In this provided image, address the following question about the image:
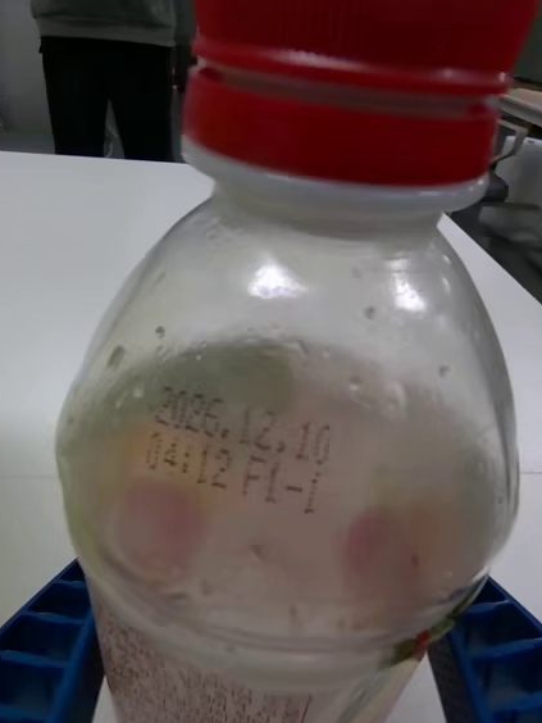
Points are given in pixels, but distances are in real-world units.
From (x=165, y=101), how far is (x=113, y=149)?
0.878ft

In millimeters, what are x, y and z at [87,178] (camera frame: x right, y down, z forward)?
(-246, -245, 679)

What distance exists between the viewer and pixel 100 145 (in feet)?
5.75

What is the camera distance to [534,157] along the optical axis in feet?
8.32

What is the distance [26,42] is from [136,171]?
2.05 m

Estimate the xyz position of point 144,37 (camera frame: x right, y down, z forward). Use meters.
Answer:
(-0.386, -0.983, 1.553)

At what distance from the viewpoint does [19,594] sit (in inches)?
8.06

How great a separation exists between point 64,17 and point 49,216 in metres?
1.36

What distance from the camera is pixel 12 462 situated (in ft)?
0.87

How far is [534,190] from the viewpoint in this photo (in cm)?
260.9

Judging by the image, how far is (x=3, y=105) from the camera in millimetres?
2378

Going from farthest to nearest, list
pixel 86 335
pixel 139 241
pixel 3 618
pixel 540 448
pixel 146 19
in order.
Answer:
pixel 146 19 → pixel 139 241 → pixel 86 335 → pixel 540 448 → pixel 3 618

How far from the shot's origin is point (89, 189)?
0.65m

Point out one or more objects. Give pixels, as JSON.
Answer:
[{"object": "plastic bottle", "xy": [294, 483]}]

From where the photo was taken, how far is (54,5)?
4.976ft

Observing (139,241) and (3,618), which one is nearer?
(3,618)

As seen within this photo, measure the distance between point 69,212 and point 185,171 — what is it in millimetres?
246

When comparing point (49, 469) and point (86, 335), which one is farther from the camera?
point (86, 335)
